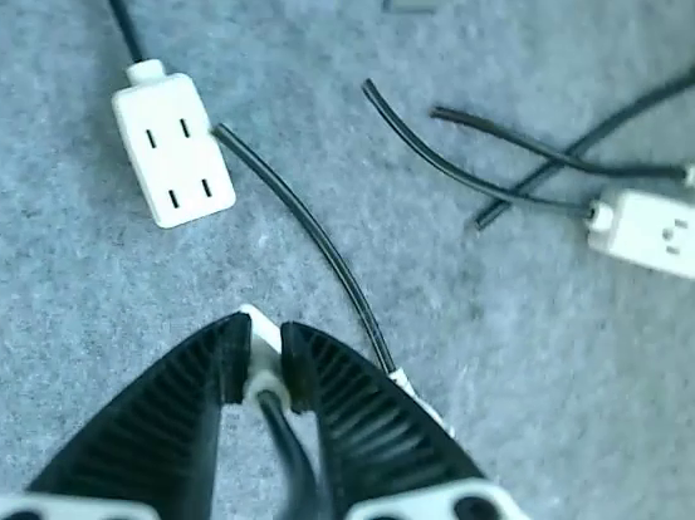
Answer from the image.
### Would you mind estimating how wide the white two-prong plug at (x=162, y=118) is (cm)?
2.9 cm

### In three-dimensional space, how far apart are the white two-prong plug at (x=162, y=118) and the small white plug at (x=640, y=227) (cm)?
20.3 cm

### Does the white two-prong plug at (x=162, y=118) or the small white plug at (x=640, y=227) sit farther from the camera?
the small white plug

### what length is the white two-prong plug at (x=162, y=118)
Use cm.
5.6 cm

